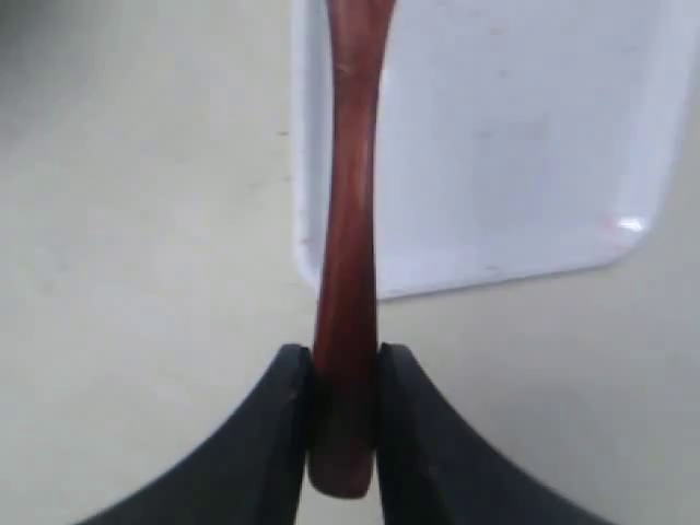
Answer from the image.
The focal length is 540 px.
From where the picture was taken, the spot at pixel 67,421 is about 0.243 m away.
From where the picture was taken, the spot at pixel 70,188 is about 0.212 m away.
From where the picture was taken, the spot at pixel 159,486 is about 0.067 m away.
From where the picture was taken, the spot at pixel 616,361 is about 0.342 m away.
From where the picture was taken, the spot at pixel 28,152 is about 0.204 m away.
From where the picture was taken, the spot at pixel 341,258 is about 0.104 m away.
